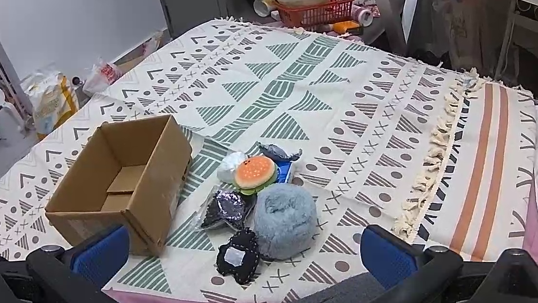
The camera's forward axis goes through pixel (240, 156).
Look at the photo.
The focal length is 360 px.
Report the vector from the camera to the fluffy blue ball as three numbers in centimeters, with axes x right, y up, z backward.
(5.0, -8.6, -43.2)
